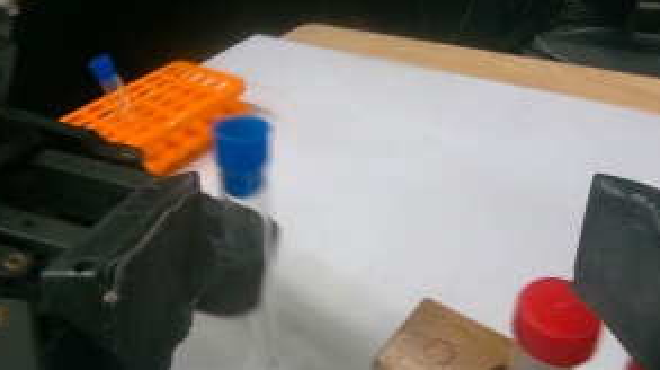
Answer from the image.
To grasp the blue cap at (242, 131), the gripper must open about 1.3 cm.
The longest side of the blue cap at (242, 131) is approximately 2.2 cm.
Measured from the camera, the blue cap at (242, 131) is 13.4 cm away.
